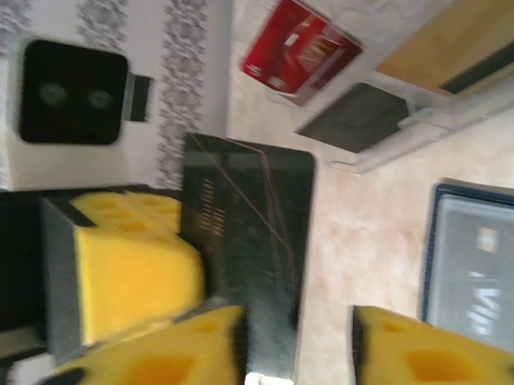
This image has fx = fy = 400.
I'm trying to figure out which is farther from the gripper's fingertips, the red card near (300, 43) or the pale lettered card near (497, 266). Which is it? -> the red card
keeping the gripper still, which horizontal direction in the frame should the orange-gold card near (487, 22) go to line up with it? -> left
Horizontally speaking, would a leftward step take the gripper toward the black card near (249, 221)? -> yes
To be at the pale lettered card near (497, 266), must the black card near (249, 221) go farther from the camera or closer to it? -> farther
